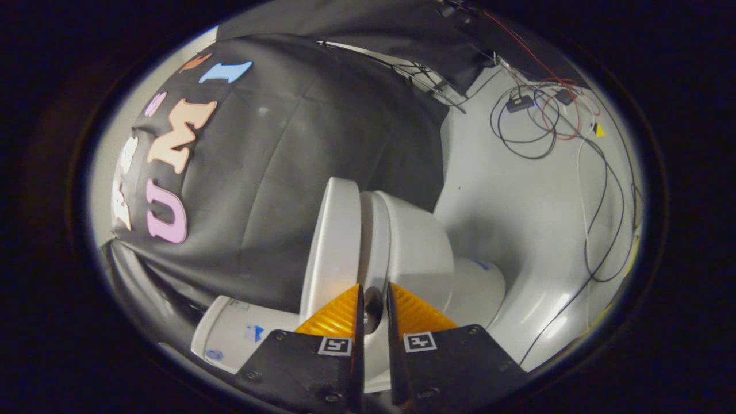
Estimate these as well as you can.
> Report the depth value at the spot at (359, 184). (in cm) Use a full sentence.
The distance from the camera to the spot at (359, 184) is 68.0 cm.
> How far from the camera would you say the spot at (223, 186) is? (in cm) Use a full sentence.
The depth of the spot at (223, 186) is 54.3 cm.
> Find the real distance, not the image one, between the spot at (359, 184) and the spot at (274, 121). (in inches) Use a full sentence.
The spot at (359, 184) and the spot at (274, 121) sit about 16.9 in from each other.
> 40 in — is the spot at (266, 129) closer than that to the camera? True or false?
True
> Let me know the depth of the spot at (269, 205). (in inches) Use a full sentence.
The distance from the camera to the spot at (269, 205) is 24.1 in.
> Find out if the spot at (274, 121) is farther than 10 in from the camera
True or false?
True
